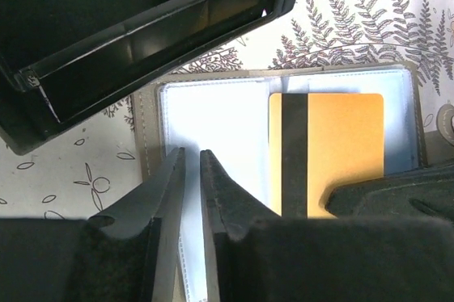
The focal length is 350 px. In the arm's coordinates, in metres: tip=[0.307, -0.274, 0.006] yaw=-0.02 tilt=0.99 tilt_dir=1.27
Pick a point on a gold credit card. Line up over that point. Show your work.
Gold credit card: at (324, 125)
Where the gripper would land: (186, 156)
Error right in the image ≈ 0.067 m
Error up in the image ≈ 0.014 m
Image right, in the arm's axes = (cos(yaw), sin(yaw)) = (cos(-0.02), sin(-0.02)) = (1.000, -0.020)
Image up, in the arm's axes = (-sin(yaw), cos(yaw)) = (0.020, 1.000)
Move = error right × image right + error up × image up = 0.067 × (1.000, -0.020) + 0.014 × (0.020, 1.000) = (0.067, 0.013) m
Target = tip + move = (0.307, -0.274) + (0.067, 0.013) = (0.374, -0.261) m
Distance to move = √(0.067² + 0.013²) = 0.068 m
Already lined up (within 0.02 m)? 0.068 ≥ 0.02, so no
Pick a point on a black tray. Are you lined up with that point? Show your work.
Black tray: at (60, 5)
Where the gripper would land: (186, 156)
Error right in the image ≈ -0.054 m
Error up in the image ≈ 0.061 m
Image right, in the arm's axes = (cos(yaw), sin(yaw)) = (cos(-0.02), sin(-0.02)) = (1.000, -0.020)
Image up, in the arm's axes = (-sin(yaw), cos(yaw)) = (0.020, 1.000)
Move = error right × image right + error up × image up = -0.054 × (1.000, -0.020) + 0.061 × (0.020, 1.000) = (-0.053, 0.062) m
Target = tip + move = (0.307, -0.274) + (-0.053, 0.062) = (0.254, -0.212) m
Distance to move = √((-0.053)² + 0.062²) = 0.082 m
Lined up (within 0.02 m)? 0.082 ≥ 0.02, so no
